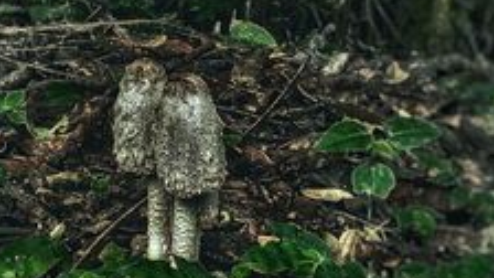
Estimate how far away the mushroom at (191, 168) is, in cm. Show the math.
Edge pixels: (197, 75), (181, 259)
Actual size: about 12.3 cm
Apparent size = sqrt((197 - 181)^2 + (259 - 75)^2) = 185 px
Focal length: about 710 px
Distance from the camera = focal length * actual size / apparent size = 710 * 12.3 / 185 = 47.2 cm
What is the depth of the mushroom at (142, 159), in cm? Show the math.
Edge pixels: (144, 58), (149, 258)
Actual size: about 13.5 cm
Apparent size = sqrt((149 - 144)^2 + (258 - 58)^2) = 200 px
Distance from the camera = focal length * actual size / apparent size = 710 * 13.5 / 200 = 47.9 cm
